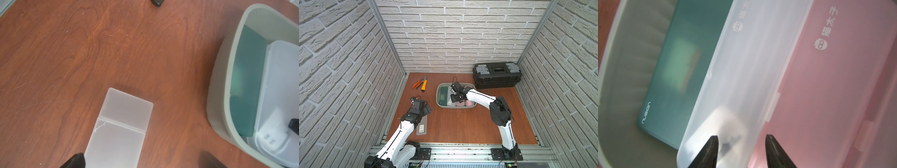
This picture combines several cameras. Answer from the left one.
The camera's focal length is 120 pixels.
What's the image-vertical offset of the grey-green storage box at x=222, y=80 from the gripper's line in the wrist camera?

Up: 13 mm.

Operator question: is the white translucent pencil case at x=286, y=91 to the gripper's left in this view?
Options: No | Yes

No

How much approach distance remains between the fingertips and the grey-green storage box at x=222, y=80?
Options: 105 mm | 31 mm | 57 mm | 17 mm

105 mm

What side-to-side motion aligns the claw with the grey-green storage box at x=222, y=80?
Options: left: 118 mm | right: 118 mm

right: 118 mm

